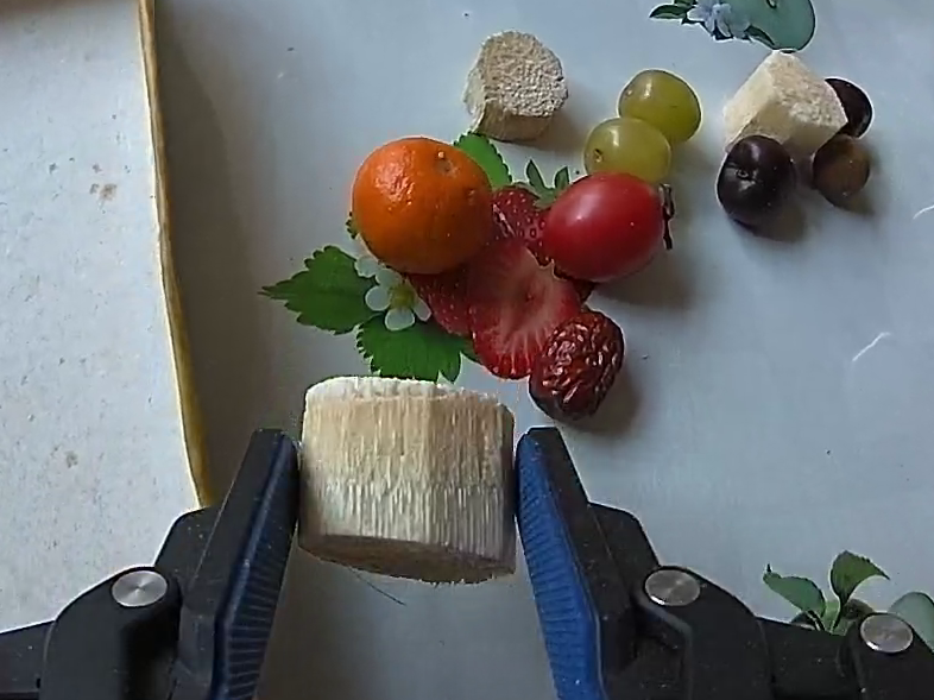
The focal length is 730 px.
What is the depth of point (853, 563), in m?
0.17
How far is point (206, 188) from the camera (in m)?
0.20
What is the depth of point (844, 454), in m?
0.19
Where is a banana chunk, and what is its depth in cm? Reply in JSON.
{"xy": [403, 465], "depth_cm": 10.7}
